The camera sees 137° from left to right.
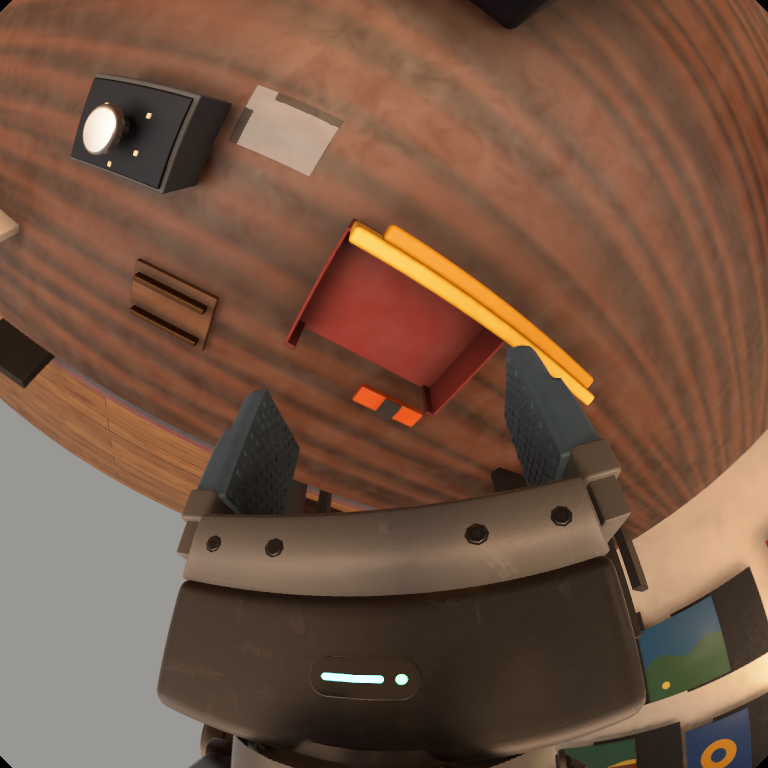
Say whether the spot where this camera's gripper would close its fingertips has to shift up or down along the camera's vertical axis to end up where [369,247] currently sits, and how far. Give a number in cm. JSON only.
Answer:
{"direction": "up", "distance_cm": 6.4}

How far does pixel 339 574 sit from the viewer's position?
0.055 metres

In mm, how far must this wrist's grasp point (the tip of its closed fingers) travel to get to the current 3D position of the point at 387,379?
257

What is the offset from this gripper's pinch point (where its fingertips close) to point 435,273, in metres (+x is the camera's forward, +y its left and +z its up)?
(0.002, -0.020, 0.056)

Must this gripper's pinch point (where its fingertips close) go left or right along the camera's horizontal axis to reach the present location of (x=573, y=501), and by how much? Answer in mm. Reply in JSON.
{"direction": "right", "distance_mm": 36}

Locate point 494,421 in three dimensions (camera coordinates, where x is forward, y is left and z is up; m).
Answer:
(0.433, -0.155, -0.053)

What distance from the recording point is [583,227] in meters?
0.261

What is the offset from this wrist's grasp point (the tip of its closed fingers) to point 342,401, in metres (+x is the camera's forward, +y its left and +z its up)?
(0.279, 0.056, -0.014)

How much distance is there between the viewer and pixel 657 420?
1.446 ft

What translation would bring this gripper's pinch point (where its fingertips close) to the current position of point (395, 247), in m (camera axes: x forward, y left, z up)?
(-0.004, -0.002, 0.065)

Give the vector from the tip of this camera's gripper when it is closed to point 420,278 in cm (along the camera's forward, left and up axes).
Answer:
(0.2, -1.3, 5.4)

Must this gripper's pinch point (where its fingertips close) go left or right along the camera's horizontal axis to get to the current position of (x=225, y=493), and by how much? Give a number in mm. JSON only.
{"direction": "left", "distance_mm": 51}

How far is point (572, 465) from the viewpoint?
0.071 m

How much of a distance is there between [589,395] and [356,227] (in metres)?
0.166

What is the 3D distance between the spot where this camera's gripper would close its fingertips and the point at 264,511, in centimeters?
6.5

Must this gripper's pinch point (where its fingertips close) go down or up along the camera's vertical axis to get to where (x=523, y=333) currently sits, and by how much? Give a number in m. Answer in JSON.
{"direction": "up", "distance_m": 0.034}

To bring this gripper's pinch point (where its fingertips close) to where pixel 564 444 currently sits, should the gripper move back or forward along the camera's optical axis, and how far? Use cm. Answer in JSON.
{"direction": "back", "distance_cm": 5.6}

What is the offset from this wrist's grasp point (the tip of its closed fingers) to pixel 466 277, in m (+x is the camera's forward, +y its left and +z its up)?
(0.003, -0.034, 0.055)
